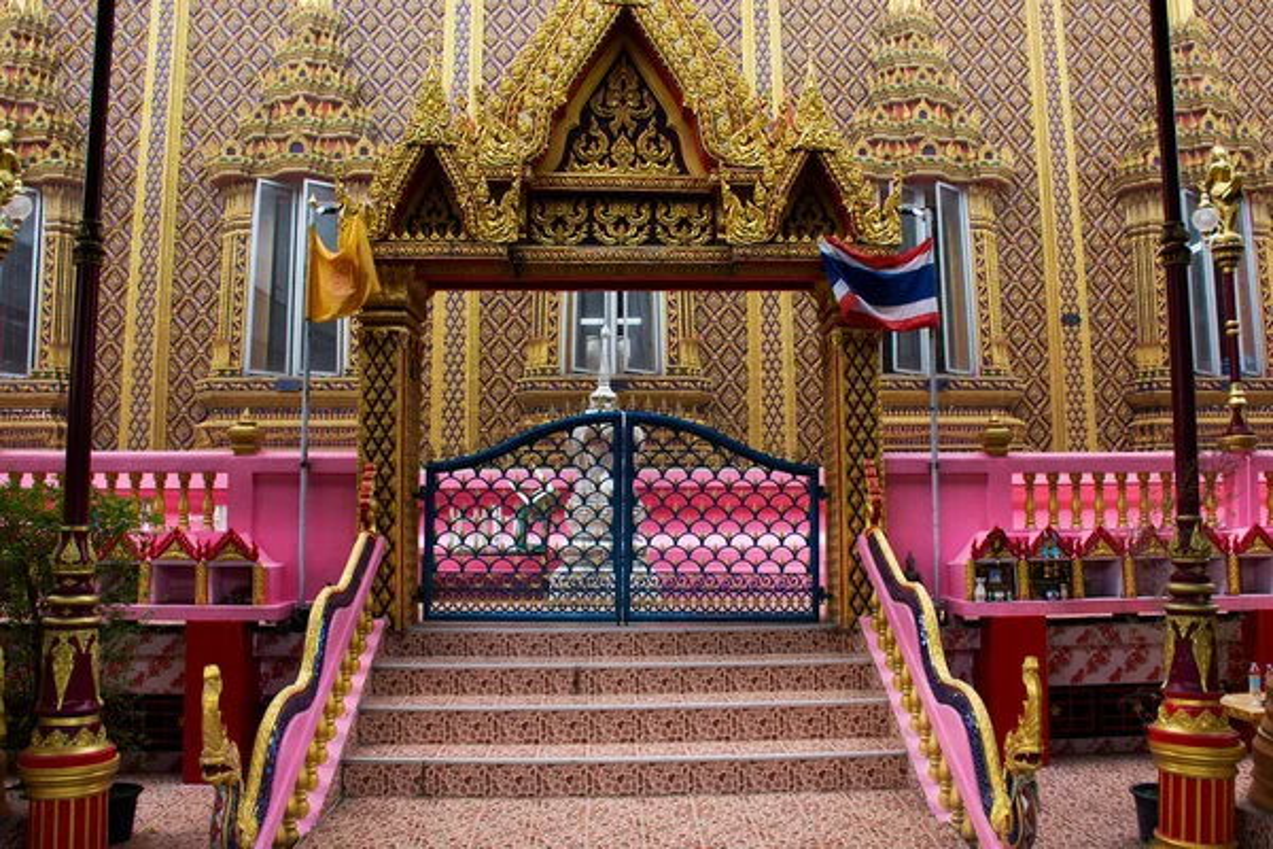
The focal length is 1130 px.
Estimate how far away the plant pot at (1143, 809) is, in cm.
581.2
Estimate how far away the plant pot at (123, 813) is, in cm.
581.6
